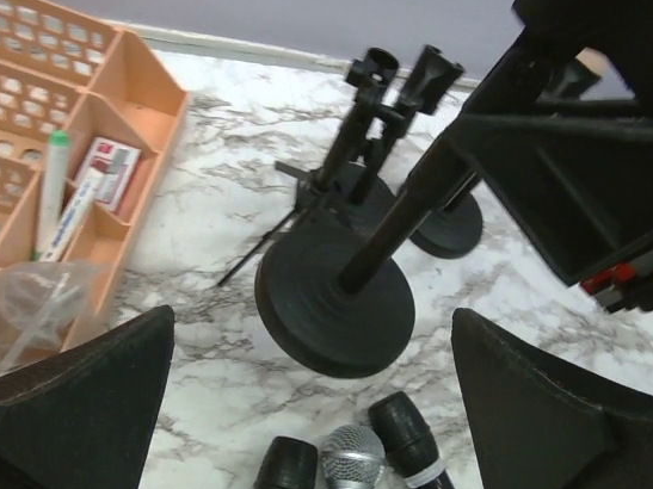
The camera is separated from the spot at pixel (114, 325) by 15.0 in.
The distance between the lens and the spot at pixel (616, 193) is 6.3 in.
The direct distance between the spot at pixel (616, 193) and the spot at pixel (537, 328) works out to 16.0 in.
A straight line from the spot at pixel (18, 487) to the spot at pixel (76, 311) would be 9.1 in long.
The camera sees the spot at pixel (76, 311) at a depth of 11.2 in.
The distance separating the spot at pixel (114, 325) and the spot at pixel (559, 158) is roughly 13.7 in.
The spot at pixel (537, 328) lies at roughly 20.6 in from the camera.
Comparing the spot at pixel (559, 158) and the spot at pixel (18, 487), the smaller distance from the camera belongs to the spot at pixel (18, 487).
